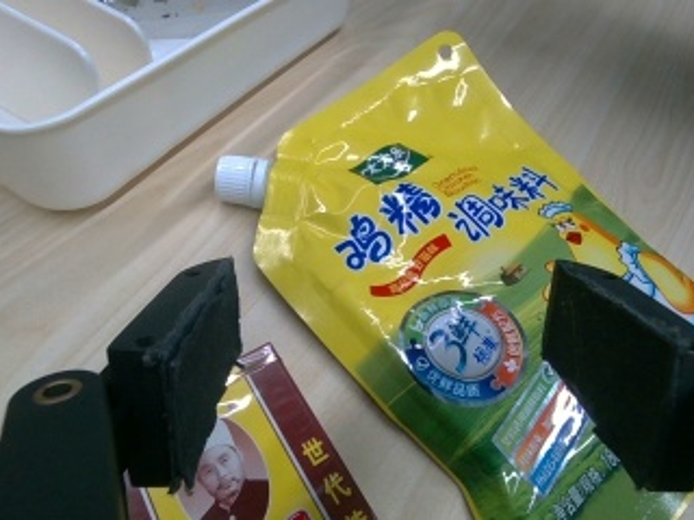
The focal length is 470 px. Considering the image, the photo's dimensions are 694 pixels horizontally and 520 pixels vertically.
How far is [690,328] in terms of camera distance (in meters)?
0.070

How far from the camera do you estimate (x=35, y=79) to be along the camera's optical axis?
185 mm

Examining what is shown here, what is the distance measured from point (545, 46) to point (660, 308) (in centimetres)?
29.4

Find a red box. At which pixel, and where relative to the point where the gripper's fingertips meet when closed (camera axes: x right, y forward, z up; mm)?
(263, 456), offset (-33, 14, -46)

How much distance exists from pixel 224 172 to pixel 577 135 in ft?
0.647

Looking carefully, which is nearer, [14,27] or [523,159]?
[14,27]

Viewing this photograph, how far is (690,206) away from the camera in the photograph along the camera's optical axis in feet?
0.791

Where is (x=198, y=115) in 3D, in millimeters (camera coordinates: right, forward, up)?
(-67, 212, 65)

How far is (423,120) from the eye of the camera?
229 millimetres

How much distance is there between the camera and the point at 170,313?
2.93 inches

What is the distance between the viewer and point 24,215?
0.191 m

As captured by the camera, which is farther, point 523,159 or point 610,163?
point 610,163

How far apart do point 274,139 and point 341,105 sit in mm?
37

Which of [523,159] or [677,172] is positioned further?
[677,172]

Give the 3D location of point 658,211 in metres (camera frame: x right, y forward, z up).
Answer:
(0.159, 0.237, 0.025)

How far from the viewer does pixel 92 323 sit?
0.169 m

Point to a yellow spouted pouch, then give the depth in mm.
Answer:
(478, 293), 171 mm

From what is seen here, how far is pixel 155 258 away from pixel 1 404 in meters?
0.068

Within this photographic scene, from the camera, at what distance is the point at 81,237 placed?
7.41 inches
